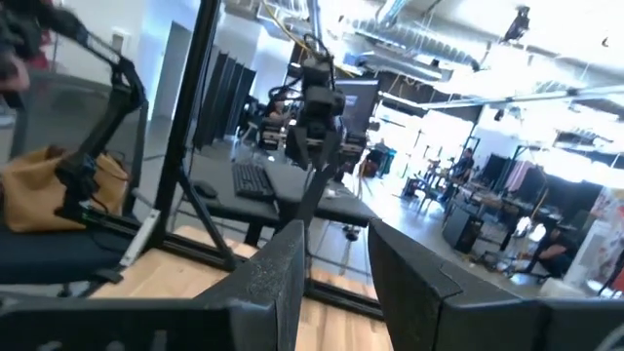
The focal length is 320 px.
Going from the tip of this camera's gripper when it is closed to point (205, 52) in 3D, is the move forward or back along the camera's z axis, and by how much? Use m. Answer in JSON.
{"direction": "forward", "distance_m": 0.665}

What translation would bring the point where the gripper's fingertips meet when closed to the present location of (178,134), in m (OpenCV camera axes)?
(-0.329, -0.127, 0.665)

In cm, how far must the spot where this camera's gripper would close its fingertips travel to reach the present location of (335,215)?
108.9

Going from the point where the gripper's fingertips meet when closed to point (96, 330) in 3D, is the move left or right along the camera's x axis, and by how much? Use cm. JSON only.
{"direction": "left", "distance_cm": 3.5}

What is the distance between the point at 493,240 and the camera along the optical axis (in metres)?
4.84

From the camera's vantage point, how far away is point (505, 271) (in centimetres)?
428.8

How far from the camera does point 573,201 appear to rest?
158.45 inches

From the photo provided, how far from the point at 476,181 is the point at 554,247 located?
1.62 m

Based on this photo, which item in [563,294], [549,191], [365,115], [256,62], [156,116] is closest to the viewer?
[365,115]

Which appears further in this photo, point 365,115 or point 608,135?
point 608,135

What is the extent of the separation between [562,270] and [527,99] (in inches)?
104.21

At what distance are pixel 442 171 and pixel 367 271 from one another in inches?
130.37

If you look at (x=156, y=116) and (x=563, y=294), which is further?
(x=156, y=116)

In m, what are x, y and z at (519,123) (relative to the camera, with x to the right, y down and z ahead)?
(3.724, -0.970, 5.557)

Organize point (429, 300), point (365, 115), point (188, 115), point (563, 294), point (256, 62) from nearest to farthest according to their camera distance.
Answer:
point (429, 300), point (188, 115), point (365, 115), point (563, 294), point (256, 62)

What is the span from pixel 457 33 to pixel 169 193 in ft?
16.95

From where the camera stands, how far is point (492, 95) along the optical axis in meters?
5.49

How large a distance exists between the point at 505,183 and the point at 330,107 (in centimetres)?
556.3

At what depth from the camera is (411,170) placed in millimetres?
5845

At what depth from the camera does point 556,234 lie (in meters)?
4.22

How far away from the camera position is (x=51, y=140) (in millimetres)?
1226

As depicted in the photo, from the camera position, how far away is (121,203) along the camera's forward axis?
1.32 m

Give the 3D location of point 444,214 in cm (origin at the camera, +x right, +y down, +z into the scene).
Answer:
(242.9, 64.4, 566.8)

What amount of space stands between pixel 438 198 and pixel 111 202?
17.743 ft

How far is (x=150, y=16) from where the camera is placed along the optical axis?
15.012ft

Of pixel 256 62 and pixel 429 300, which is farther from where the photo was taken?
pixel 256 62

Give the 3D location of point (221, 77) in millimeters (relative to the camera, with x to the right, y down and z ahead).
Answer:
(-1307, -1513, 4750)
